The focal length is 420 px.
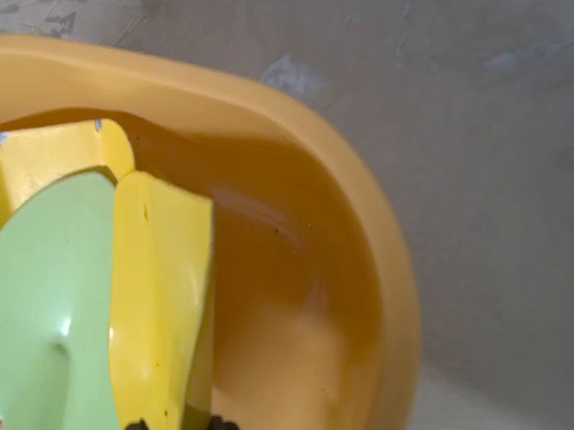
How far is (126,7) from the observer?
0.592 ft

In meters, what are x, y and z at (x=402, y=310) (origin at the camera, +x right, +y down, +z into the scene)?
(0.020, 0.016, 0.084)

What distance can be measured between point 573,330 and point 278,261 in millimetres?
82

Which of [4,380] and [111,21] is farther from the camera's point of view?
[111,21]

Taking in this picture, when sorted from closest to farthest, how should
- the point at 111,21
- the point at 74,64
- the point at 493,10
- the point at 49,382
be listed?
the point at 74,64 → the point at 49,382 → the point at 493,10 → the point at 111,21

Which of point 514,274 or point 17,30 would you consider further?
point 17,30

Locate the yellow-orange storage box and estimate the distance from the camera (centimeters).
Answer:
(171, 70), 9.5 centimeters

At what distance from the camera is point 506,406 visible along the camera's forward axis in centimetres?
14.1

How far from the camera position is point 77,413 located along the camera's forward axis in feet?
0.43

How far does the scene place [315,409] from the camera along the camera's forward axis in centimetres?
14.4

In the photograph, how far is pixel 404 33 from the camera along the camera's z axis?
0.517 ft

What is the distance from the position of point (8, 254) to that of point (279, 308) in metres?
0.10

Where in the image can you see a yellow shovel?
(156,282)

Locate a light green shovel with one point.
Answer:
(42, 309)

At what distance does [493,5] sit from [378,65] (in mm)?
36

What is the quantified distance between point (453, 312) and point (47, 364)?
0.440 ft

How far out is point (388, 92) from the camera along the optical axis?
0.16m

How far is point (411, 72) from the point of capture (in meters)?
0.16

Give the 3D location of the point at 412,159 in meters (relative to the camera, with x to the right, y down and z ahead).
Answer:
(0.039, -0.017, 0.153)

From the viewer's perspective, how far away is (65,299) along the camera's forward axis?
5.06 inches
